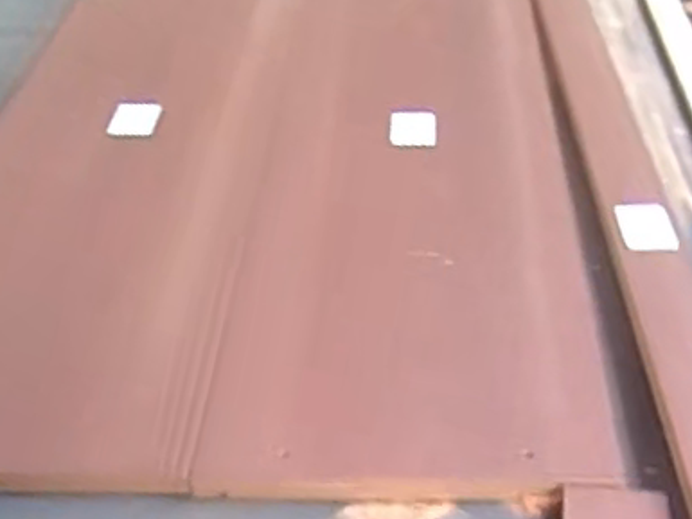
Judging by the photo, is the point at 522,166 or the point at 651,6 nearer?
the point at 522,166

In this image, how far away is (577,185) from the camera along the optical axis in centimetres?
93.7

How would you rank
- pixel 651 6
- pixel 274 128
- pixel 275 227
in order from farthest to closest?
pixel 651 6 > pixel 274 128 > pixel 275 227

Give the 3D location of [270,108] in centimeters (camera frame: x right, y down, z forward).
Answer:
(-7.6, -15.3, 110.6)

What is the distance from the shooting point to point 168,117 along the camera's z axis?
1088 millimetres

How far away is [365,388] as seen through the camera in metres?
0.734

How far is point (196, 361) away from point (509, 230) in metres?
0.290

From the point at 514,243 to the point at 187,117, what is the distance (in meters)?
0.390

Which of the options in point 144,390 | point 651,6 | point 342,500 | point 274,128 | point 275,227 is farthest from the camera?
point 651,6

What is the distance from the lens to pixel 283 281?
84.7cm

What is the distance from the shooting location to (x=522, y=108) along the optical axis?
1.056 metres

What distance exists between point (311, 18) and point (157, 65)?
0.642 feet

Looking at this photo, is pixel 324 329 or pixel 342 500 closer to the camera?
pixel 342 500

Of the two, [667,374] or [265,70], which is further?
[265,70]

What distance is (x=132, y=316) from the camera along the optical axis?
0.815m

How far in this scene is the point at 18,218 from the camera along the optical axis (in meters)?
0.929

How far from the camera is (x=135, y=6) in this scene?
1324 millimetres

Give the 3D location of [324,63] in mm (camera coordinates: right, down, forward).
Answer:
(-22, -210, 1167)

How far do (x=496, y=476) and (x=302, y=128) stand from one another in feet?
1.650

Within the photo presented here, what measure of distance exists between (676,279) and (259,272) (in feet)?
1.073

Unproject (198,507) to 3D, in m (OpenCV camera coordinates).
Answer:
(-0.095, 0.161, 0.682)

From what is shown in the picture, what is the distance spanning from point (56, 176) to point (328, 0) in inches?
17.97

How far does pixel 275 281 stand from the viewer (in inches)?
33.34
